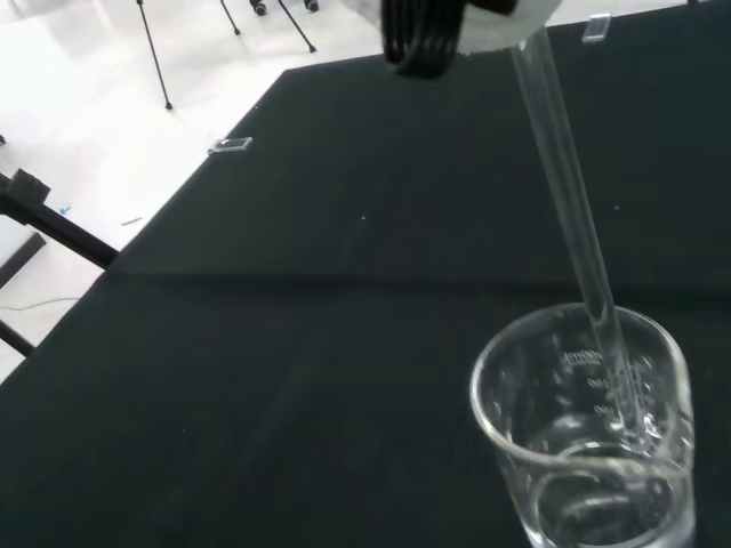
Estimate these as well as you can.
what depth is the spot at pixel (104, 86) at 344.9 centimeters
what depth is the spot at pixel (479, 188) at 49.5 centimeters
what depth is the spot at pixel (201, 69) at 315.4 centimeters
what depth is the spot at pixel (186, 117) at 281.5 centimeters
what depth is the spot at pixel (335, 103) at 68.4 centimeters
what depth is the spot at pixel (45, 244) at 240.2 centimeters
